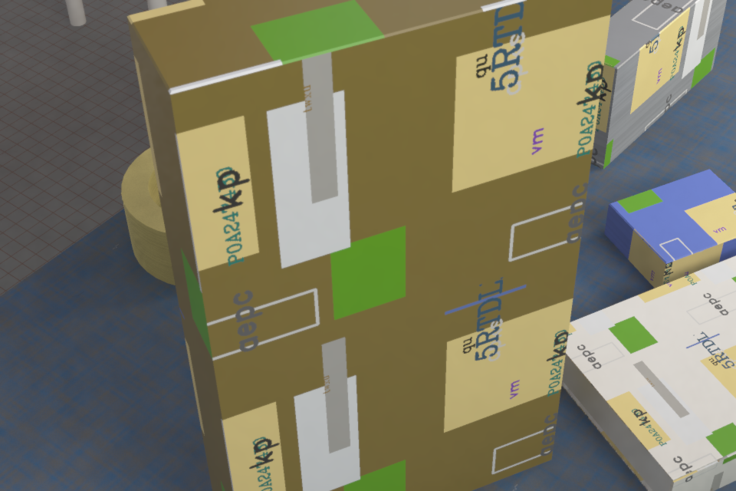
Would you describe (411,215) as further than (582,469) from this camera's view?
No

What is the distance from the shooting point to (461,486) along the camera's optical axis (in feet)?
2.26

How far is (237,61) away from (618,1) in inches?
27.33

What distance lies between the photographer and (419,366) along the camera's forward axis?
0.60m

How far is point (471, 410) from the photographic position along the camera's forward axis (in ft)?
2.12

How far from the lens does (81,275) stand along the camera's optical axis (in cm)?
83.3

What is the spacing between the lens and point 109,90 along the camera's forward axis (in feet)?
6.66

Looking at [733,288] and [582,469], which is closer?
[582,469]

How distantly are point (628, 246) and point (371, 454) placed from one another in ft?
0.93

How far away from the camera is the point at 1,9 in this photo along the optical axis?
222.3 centimetres

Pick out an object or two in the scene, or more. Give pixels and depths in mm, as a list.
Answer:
- box (652,66): 891 mm

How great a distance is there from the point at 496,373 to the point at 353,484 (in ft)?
0.32

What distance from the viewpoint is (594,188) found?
2.919 feet

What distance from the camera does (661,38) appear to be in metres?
0.88

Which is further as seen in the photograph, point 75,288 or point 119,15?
point 119,15

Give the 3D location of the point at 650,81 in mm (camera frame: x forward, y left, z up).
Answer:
(901, -209, 121)

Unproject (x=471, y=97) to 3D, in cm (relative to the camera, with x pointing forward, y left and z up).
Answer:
(50.3, -4.3, 6.1)

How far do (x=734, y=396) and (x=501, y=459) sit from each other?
0.466 ft
